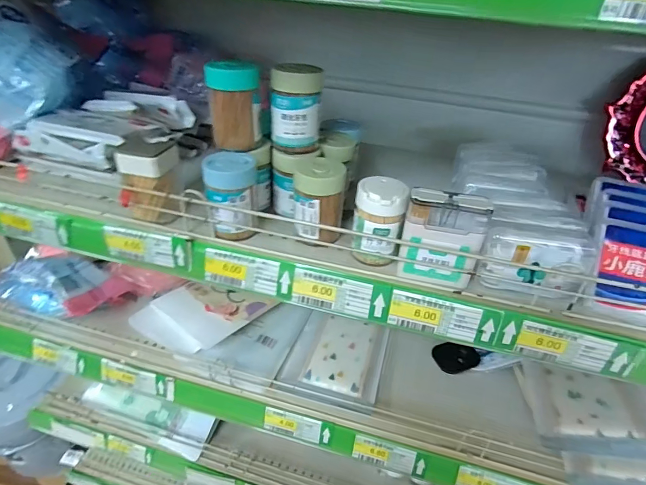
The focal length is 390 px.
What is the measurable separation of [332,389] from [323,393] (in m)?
0.01

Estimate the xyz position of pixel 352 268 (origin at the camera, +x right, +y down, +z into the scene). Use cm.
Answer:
(2.9, 2.6, 38.6)

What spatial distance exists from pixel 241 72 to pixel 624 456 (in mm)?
573

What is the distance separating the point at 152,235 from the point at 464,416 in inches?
18.46

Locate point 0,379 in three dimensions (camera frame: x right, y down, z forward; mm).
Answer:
(-913, 386, 1121)

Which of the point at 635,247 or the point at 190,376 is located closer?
the point at 635,247

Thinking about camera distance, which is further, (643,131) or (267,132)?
(643,131)

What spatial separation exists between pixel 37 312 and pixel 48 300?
0.04 metres

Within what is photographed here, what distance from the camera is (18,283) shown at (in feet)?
1.94

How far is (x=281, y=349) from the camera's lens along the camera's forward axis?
0.59 metres

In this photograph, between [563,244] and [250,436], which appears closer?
[563,244]

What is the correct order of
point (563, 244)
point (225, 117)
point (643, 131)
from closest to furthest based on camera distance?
point (563, 244) < point (225, 117) < point (643, 131)

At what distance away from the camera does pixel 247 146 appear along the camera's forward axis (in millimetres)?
403

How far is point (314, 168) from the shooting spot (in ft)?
1.24

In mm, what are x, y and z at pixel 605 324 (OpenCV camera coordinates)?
(243, 70, 338)

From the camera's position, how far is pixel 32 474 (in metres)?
1.21

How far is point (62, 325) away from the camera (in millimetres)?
615

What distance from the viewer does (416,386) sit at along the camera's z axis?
1.881 feet

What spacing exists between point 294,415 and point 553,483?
0.31 meters

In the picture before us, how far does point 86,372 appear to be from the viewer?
59.2 centimetres

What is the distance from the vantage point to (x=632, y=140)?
1.715 feet

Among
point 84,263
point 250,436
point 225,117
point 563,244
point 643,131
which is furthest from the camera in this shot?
point 250,436

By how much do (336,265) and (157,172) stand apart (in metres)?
0.20
